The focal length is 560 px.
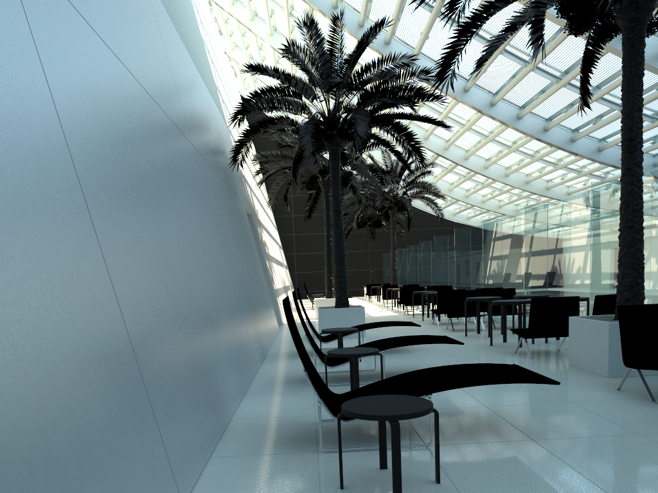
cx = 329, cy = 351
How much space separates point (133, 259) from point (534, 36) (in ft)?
14.6

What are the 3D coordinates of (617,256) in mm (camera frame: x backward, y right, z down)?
(-9186, 4725, -1546)

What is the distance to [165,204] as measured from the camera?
5.01 m

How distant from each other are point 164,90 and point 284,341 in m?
6.15

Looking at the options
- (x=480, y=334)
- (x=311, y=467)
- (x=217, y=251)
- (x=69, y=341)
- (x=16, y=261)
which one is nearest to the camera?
(x=16, y=261)

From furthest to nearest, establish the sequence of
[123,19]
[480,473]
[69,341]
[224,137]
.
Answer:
[224,137]
[123,19]
[480,473]
[69,341]

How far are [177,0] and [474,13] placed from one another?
22.8 ft

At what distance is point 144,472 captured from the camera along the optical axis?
9.26 feet

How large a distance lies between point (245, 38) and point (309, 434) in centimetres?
2637

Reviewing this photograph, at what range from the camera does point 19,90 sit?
102 inches

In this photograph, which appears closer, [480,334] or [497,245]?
[480,334]

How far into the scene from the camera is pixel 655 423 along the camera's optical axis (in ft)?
15.0

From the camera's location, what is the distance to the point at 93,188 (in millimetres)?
3225

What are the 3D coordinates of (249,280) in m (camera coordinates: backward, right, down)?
(-10.41, -1.47, -1.30)

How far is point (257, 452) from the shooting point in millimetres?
4248

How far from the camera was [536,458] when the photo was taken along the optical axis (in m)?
3.84

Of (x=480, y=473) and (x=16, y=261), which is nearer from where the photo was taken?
(x=16, y=261)

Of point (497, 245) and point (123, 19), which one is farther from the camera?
point (497, 245)

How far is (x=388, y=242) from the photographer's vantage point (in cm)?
3678

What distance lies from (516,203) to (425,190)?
8.41 meters

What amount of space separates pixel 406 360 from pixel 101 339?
6.21 m

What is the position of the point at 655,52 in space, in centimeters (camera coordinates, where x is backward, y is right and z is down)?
(-1192, 694, -634)

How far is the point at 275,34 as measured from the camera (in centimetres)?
2300
